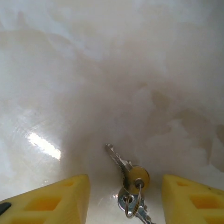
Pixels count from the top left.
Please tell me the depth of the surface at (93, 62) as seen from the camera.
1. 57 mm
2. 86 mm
2
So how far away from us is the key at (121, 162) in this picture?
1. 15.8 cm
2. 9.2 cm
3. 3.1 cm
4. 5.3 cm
2
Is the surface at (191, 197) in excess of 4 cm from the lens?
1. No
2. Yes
2
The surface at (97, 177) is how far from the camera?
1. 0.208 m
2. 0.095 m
2
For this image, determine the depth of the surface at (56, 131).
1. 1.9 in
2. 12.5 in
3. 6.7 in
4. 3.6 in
4
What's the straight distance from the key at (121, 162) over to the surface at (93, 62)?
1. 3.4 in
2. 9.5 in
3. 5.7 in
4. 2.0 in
4
